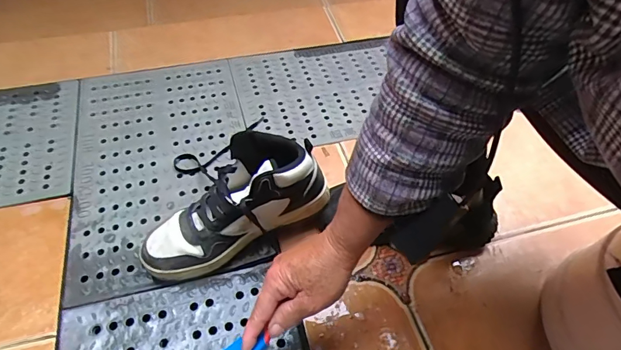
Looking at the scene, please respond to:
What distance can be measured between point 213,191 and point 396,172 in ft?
0.985

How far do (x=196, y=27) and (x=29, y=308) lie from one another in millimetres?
538

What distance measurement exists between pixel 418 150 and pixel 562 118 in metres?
0.134

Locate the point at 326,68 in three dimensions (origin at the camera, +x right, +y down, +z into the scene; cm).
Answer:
(3.1, -20.2, 80.7)

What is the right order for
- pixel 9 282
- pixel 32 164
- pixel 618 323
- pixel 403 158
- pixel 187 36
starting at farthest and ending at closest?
1. pixel 187 36
2. pixel 32 164
3. pixel 9 282
4. pixel 618 323
5. pixel 403 158

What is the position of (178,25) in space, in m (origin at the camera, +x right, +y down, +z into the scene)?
(-0.249, -0.283, 0.802)

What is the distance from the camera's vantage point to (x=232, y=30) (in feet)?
2.637

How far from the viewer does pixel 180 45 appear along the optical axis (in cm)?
78.6

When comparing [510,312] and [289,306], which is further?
[510,312]

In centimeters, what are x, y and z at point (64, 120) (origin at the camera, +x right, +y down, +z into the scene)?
(-41.5, -9.2, 71.4)

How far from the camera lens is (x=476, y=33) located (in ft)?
0.855

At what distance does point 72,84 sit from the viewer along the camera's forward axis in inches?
29.61

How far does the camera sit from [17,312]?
531 millimetres

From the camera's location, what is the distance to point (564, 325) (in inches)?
20.53

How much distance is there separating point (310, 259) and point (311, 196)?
0.170 metres

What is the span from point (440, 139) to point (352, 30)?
58.5 cm

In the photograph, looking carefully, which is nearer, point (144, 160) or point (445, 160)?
point (445, 160)

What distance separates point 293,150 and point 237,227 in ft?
0.409

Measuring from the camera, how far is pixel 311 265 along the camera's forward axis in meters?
0.407

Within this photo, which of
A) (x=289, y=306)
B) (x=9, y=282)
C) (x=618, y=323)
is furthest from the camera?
(x=9, y=282)

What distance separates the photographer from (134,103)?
0.743m

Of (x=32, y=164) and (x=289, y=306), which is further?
(x=32, y=164)

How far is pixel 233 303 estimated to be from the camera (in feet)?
1.815
